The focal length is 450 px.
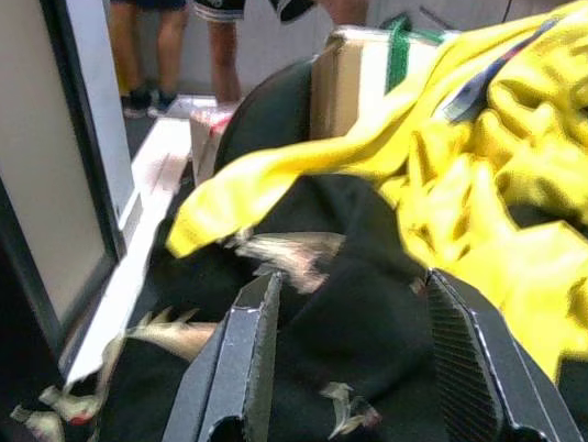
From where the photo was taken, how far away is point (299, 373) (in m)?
0.167

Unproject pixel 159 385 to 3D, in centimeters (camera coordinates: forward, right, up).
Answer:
(17.3, -5.2, -6.3)

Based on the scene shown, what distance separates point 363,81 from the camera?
1.065 ft

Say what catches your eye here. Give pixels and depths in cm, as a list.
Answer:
- black printed shirt [361,341]: 17.9 cm

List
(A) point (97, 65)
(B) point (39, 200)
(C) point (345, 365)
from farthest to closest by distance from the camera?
(A) point (97, 65), (B) point (39, 200), (C) point (345, 365)

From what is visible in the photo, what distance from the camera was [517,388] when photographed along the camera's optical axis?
0.225 ft

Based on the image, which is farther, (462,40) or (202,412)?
(462,40)

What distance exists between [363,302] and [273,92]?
0.297 m

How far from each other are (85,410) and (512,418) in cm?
28.5

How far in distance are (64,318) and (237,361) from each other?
1027 millimetres

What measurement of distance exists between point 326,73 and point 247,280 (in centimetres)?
21.7

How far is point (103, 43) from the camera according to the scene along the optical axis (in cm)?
105.2

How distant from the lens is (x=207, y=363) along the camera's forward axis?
0.076 m

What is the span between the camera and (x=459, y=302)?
89mm

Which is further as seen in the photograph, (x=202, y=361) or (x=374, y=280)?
(x=374, y=280)

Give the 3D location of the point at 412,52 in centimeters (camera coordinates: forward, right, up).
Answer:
(32.6, 8.6, 12.1)

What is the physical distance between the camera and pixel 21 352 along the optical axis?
0.387 m

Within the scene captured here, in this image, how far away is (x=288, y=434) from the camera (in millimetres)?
153
